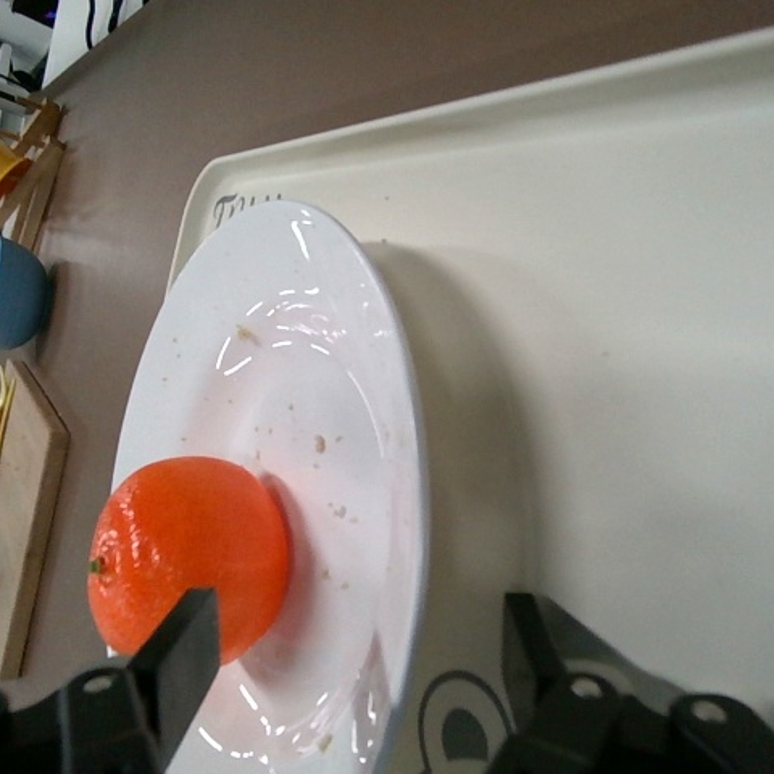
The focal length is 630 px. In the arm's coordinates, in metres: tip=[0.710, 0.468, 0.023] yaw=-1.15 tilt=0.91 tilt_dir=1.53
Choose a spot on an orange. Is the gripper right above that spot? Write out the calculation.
Orange: pixel (194, 523)
Spot straight below the gripper: (415, 611)
Gap right in the picture ≈ -0.053 m
Gap up in the picture ≈ 0.026 m
Picture right, in the arm's axes = (cos(yaw), sin(yaw)) = (cos(-1.15), sin(-1.15)) = (0.408, -0.913)
Picture up, in the arm's axes = (-sin(yaw), cos(yaw)) = (0.913, 0.408)
Move = gap right * picture right + gap up * picture up = -0.053 * (0.408, -0.913) + 0.026 * (0.913, 0.408) = (0.002, 0.059) m
Target = tip + move = (0.710, 0.468) + (0.002, 0.059) = (0.712, 0.527) m
Length of the move = sqrt(0.002^2 + 0.059^2) = 0.059 m
Lined up (within 0.02 m)? 0.059 >= 0.02, so no
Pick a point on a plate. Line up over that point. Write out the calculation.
Plate: pixel (276, 371)
Spot straight below the gripper: (415, 611)
Gap right in the picture ≈ -0.062 m
Gap up in the picture ≈ 0.081 m
Picture right, in the arm's axes = (cos(yaw), sin(yaw)) = (cos(-1.15), sin(-1.15)) = (0.408, -0.913)
Picture up, in the arm's axes = (-sin(yaw), cos(yaw)) = (0.913, 0.408)
Move = gap right * picture right + gap up * picture up = -0.062 * (0.408, -0.913) + 0.081 * (0.913, 0.408) = (0.049, 0.090) m
Target = tip + move = (0.710, 0.468) + (0.049, 0.090) = (0.759, 0.558) m
Length of the move = sqrt(0.049^2 + 0.090^2) = 0.102 m
Lined up to begin with (within 0.02 m)? 0.102 >= 0.02, so no
